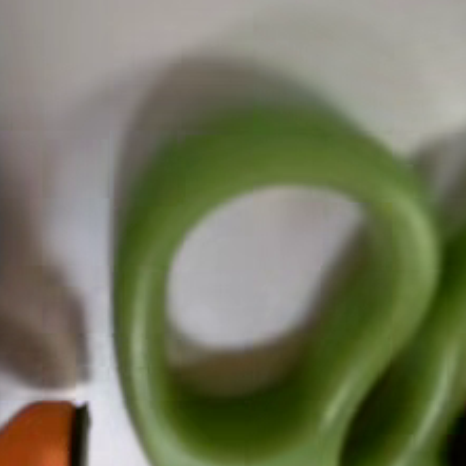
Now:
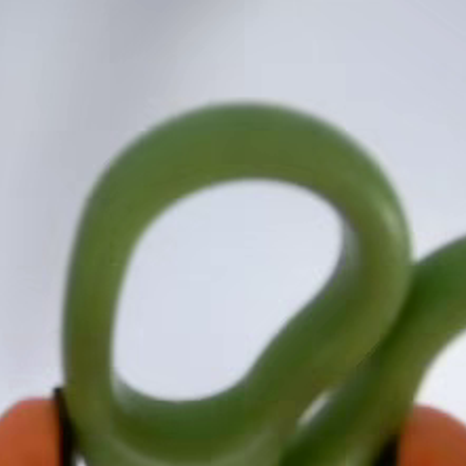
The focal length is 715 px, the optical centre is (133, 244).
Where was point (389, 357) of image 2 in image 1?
on the gripper
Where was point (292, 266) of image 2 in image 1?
out of view
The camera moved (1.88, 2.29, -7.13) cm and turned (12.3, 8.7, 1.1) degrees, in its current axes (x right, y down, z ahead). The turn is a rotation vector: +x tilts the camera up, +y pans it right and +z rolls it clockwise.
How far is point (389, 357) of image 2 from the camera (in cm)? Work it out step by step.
In image 1: it moves with the camera, so can't triangulate
Depth ≈ 8.9 cm
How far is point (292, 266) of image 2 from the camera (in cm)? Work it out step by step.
In image 1: out of view, so can't triangulate
Depth ≈ 14.8 cm
